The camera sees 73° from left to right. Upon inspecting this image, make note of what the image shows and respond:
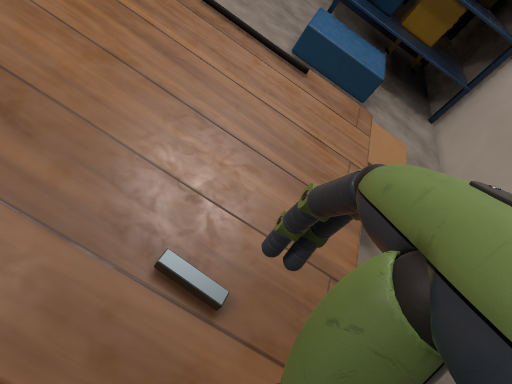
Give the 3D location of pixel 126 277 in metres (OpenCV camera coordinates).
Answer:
(-0.125, 0.082, 0.331)

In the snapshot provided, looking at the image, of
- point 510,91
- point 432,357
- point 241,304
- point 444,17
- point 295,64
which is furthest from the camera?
point 444,17

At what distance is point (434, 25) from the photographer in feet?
11.203

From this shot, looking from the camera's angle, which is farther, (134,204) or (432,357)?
(134,204)

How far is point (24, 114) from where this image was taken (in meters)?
0.382

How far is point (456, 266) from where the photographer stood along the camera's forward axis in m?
0.065

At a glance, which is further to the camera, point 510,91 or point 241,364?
point 510,91

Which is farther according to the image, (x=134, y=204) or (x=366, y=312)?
(x=134, y=204)

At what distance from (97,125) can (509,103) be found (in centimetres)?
330.7

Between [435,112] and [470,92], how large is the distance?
1.489ft

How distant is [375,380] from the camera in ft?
0.242

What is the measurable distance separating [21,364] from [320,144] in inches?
21.25

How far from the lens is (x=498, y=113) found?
2.824 m

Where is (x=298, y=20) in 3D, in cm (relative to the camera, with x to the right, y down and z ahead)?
(44.5, -179.5, 359.8)

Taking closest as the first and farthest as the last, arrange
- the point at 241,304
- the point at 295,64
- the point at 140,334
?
the point at 140,334 → the point at 241,304 → the point at 295,64

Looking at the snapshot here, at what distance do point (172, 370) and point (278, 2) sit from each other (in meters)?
3.976

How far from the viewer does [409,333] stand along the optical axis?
7.1cm

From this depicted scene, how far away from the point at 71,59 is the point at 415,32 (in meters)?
3.847

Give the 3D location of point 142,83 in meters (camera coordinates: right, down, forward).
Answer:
(-0.168, -0.160, 0.508)

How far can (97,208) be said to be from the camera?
358mm

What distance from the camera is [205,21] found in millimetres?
719

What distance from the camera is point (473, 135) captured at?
295.5cm

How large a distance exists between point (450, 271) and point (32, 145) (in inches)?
16.19
